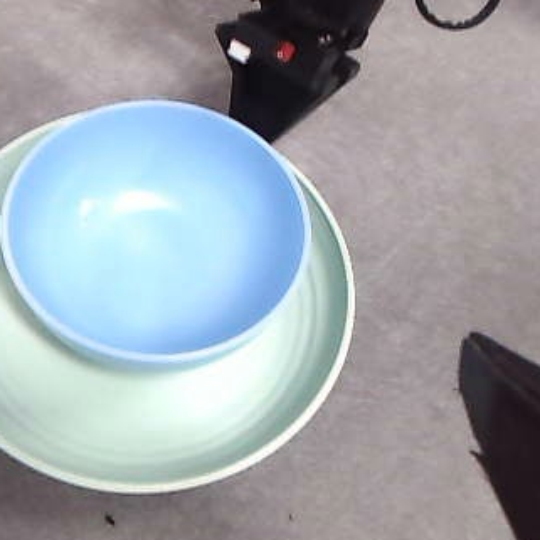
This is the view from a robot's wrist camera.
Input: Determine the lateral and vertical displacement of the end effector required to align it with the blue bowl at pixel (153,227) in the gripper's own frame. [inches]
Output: left by 0.6in, down by 3.4in
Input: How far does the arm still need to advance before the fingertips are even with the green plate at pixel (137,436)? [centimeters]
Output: around 14.6cm
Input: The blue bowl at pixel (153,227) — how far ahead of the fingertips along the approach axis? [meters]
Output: around 0.243m
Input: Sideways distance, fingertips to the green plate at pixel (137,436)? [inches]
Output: left by 0.7in
